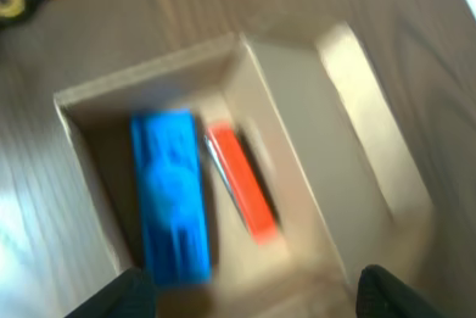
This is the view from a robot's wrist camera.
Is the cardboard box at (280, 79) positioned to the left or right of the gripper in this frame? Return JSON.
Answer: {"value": "right"}
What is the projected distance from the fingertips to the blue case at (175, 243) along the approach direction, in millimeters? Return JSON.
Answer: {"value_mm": 195}
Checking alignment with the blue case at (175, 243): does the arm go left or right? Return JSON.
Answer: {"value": "left"}
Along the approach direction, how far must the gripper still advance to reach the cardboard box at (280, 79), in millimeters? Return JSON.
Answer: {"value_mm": 230}
